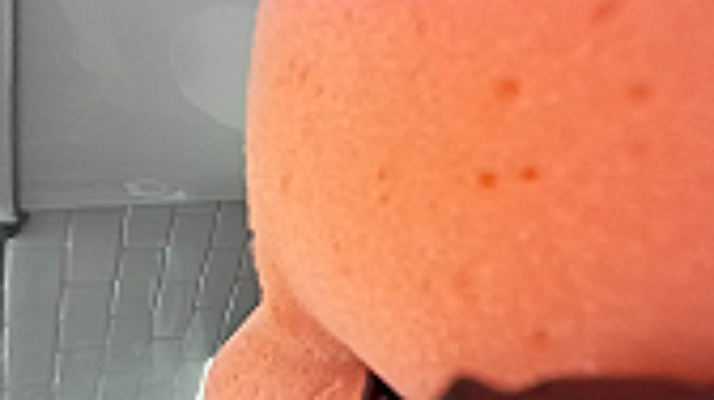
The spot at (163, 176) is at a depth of 53.4 cm.
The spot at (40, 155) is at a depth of 47.0 cm.
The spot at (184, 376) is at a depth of 92.7 cm.
